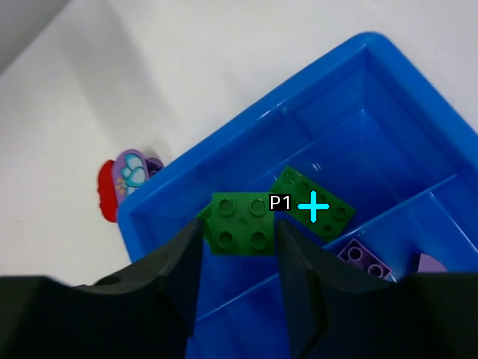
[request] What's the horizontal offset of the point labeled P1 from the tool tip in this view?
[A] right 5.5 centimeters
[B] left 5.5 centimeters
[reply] A
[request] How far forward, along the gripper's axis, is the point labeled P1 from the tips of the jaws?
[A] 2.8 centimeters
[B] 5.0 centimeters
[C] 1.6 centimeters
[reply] B
